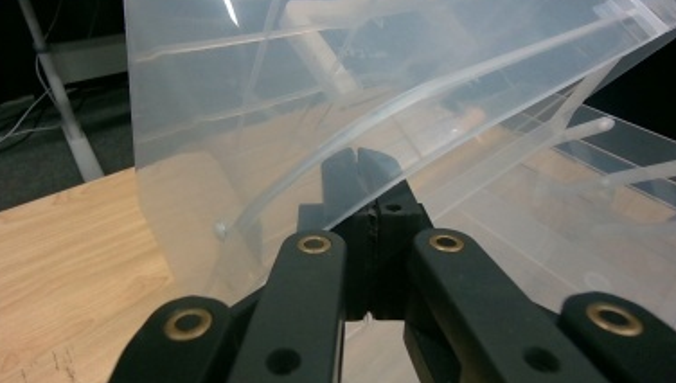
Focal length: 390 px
closest to lens, point (x=394, y=315) or point (x=326, y=276)	point (x=326, y=276)
point (x=320, y=240) depth (from camera)	8.2 cm
farther from lens, point (x=387, y=150) or point (x=4, y=137)	point (x=4, y=137)
point (x=29, y=121) depth (from camera)	162.9 cm
point (x=310, y=324) distance from lens	5.8 cm
measured distance point (x=320, y=240) to point (x=4, y=137)	199.1 cm
